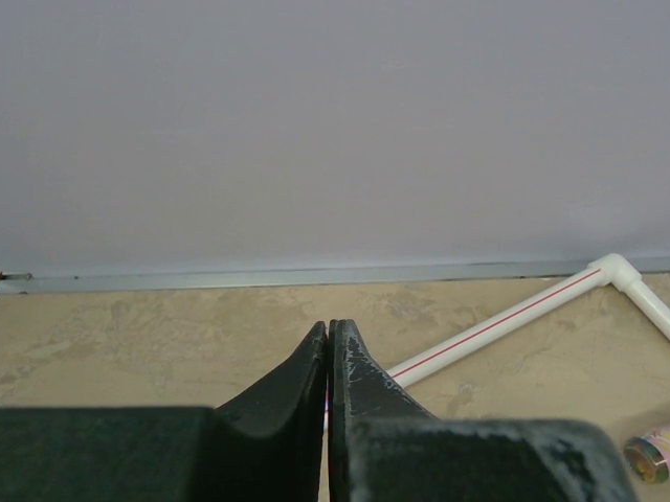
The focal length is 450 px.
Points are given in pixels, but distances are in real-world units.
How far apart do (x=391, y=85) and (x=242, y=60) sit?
12.4 centimetres

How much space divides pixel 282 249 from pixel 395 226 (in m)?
0.142

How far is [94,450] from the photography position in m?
0.031

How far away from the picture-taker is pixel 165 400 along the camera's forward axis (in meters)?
0.485

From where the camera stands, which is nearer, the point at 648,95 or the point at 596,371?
the point at 648,95

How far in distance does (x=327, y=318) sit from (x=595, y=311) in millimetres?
338

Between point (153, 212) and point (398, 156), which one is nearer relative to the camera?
point (398, 156)

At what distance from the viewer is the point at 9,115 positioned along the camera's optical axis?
395 millimetres

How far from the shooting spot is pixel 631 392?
19.16 inches

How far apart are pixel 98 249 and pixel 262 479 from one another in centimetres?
57.2

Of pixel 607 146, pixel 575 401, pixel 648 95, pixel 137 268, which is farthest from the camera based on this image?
pixel 137 268

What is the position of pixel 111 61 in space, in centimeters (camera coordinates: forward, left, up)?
(35.9, 17.4, 14.8)

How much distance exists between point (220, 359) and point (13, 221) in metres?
0.268

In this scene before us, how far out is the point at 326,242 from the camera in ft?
1.809

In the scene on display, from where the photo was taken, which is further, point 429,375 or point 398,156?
point 429,375

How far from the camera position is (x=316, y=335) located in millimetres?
125

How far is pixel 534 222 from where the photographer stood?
1.768ft

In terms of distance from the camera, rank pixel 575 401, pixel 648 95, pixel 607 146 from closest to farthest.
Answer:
pixel 648 95 → pixel 607 146 → pixel 575 401

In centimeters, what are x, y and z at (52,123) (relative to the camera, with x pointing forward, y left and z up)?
(40.3, 24.5, 11.1)

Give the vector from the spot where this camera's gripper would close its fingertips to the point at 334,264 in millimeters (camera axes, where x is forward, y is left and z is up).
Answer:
(434, 1, 10)

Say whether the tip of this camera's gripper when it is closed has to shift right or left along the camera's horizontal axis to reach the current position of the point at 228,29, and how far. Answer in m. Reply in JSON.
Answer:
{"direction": "left", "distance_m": 0.080}

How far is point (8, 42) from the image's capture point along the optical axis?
0.345 meters

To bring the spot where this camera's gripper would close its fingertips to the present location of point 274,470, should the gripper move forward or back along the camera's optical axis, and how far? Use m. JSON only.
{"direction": "back", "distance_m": 0.101}

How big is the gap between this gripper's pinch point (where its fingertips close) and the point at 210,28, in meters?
0.290

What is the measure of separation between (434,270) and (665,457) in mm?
308

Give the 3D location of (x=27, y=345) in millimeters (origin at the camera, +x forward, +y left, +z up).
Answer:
(520, 345, -107)

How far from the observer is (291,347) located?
0.520 metres
